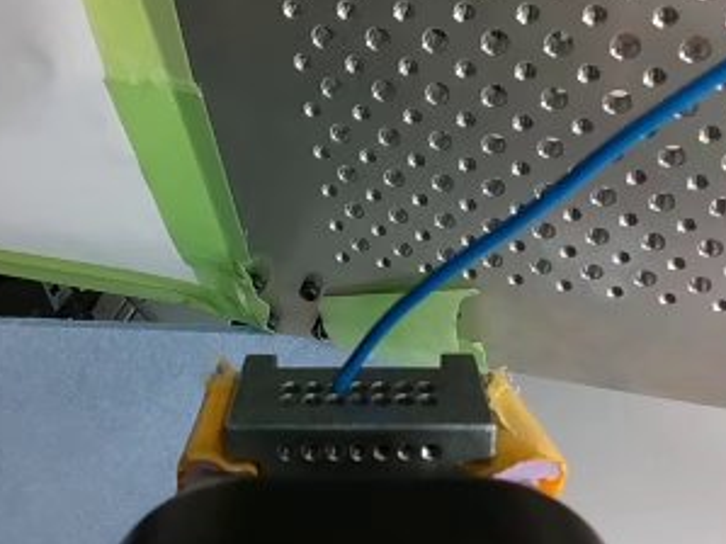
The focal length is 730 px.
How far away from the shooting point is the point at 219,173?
328 mm

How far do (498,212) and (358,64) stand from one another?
8.1cm

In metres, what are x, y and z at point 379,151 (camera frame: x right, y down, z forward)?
(0.007, -0.047, 0.291)

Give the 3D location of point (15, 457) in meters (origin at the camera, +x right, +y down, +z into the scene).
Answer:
(-0.246, 0.132, 0.511)

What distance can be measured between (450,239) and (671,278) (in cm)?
8.8

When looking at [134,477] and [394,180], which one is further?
[134,477]

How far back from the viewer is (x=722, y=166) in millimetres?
252

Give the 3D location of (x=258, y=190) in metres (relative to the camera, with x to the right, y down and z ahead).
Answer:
(-0.047, -0.036, 0.328)

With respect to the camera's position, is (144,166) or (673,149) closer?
(673,149)

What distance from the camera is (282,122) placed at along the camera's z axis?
296 millimetres

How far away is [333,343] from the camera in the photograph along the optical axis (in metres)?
0.39

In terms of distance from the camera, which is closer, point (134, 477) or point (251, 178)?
point (251, 178)

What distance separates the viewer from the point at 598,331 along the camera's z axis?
0.33 m

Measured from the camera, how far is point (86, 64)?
0.31m

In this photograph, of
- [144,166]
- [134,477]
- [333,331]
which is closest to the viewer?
[144,166]

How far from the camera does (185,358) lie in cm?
42.7

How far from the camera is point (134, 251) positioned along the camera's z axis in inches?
15.59

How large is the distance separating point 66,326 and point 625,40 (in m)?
0.34

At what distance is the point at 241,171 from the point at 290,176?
0.02m

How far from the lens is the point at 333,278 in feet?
1.17

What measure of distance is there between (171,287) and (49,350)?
9.1 centimetres

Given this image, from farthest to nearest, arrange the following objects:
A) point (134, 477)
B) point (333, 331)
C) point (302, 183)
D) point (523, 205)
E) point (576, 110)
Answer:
point (134, 477), point (333, 331), point (302, 183), point (523, 205), point (576, 110)

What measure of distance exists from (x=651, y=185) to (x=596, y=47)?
5.8 cm
